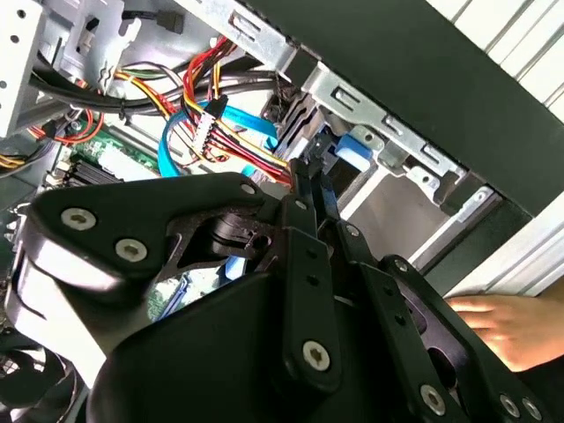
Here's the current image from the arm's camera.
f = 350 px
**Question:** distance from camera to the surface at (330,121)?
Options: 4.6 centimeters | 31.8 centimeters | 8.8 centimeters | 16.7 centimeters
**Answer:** 16.7 centimeters

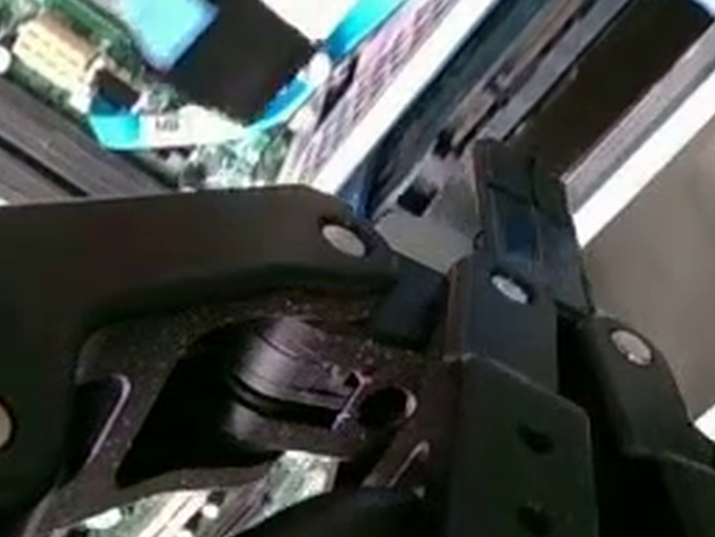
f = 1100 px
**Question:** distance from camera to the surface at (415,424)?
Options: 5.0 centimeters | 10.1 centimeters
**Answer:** 10.1 centimeters

